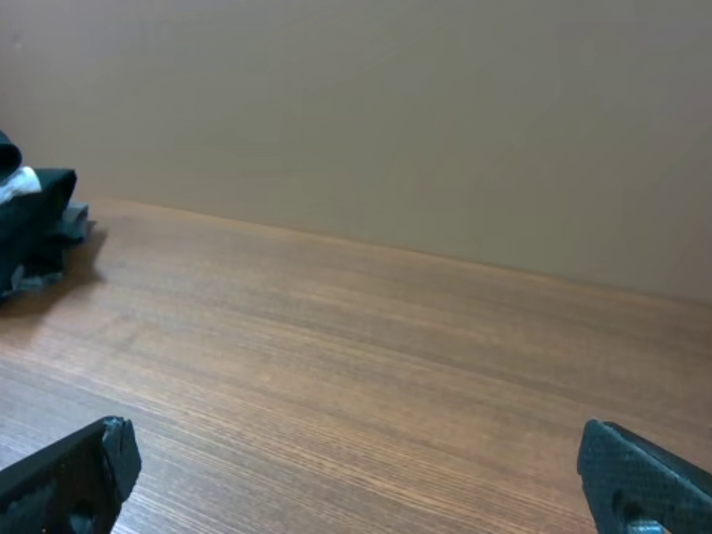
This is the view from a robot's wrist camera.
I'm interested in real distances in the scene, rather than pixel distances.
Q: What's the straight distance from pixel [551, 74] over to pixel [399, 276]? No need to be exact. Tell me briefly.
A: I'd say 11 inches.
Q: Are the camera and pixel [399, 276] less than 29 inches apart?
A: Yep
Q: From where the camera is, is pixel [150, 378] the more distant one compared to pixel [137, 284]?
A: Nope
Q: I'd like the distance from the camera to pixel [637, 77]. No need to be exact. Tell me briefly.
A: 19 inches.
